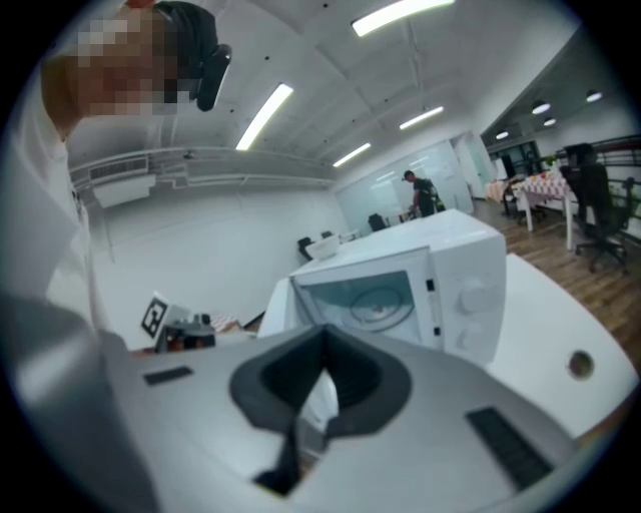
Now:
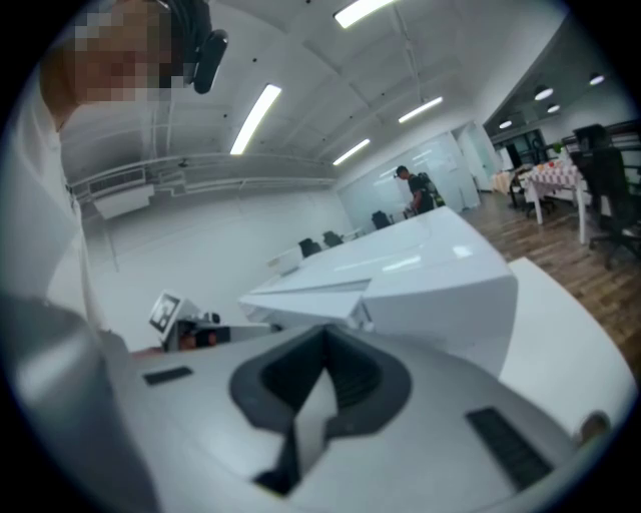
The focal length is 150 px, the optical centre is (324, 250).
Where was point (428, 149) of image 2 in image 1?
[425, 156]
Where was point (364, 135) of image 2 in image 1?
[364, 139]
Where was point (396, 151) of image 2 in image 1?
[395, 156]
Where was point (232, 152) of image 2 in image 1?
[238, 148]
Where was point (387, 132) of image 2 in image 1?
[387, 138]
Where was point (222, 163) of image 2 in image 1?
[226, 158]
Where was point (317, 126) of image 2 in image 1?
[320, 128]
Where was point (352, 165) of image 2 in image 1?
[351, 168]
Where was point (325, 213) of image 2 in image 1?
[322, 214]
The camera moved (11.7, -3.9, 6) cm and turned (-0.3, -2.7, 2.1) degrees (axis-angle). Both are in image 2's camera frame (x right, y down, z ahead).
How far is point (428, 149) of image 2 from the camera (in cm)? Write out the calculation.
Match in image 1: (425, 156)
Lens distortion: too large to triangulate
Depth by eye: about 348.6 cm
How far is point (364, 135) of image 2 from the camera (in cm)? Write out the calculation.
Match in image 1: (364, 139)
Lens distortion: too large to triangulate
Depth by eye: about 440.2 cm
